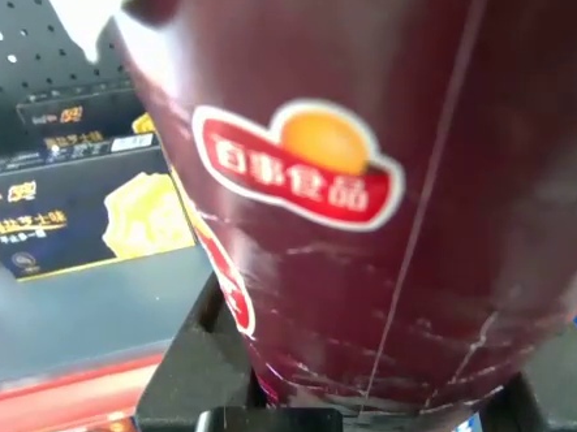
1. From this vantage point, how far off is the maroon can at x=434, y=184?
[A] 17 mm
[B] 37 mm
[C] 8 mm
B
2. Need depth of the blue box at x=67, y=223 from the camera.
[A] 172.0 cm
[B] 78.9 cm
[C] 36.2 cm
C
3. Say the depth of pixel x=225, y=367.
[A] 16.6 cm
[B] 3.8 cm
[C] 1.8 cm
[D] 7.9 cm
D
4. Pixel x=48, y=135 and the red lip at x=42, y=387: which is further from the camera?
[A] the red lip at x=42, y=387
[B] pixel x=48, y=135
B
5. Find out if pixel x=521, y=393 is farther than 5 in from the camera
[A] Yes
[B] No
B
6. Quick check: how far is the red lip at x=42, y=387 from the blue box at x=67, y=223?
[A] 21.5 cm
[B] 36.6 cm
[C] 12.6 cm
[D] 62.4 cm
C
